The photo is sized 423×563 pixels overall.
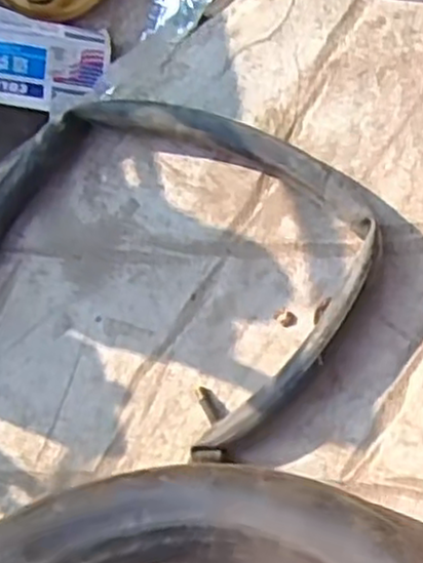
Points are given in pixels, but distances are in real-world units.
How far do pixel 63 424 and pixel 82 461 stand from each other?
0.119 feet

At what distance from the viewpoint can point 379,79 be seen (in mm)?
562

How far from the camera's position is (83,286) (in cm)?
64.7

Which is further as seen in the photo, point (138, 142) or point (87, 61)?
point (87, 61)

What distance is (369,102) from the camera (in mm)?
564

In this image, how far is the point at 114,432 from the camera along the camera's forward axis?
620 mm

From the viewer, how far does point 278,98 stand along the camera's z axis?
0.589m

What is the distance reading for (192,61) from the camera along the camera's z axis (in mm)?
616

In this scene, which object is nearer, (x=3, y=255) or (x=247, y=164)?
(x=247, y=164)

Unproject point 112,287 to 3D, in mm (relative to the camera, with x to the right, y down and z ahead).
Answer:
(-80, 5, 636)

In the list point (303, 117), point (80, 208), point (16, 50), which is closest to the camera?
point (303, 117)

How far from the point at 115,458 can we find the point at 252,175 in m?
0.246

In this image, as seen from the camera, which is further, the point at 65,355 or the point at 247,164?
the point at 65,355

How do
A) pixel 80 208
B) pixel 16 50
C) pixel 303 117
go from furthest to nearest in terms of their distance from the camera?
1. pixel 16 50
2. pixel 80 208
3. pixel 303 117

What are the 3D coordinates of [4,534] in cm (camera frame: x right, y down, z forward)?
(-14.0, 17.2, 53.6)

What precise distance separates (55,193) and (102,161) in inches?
2.15

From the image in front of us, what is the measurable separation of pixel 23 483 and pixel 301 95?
1.274ft

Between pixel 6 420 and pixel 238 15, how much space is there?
387 millimetres

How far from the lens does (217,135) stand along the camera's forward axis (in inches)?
23.33

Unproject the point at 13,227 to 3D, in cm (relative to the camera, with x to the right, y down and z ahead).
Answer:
(-16.9, -4.7, 67.2)

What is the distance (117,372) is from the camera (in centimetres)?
63.0

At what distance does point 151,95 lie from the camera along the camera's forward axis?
0.623 meters

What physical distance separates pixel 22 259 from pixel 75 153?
105 mm
